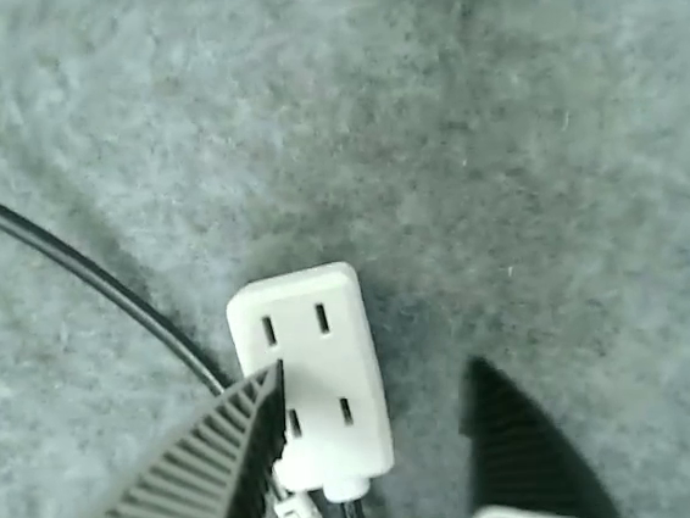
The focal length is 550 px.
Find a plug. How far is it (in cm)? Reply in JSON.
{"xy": [301, 318], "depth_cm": 12.0}
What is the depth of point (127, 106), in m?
0.124
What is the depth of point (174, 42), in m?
0.123
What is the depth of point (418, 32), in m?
0.127
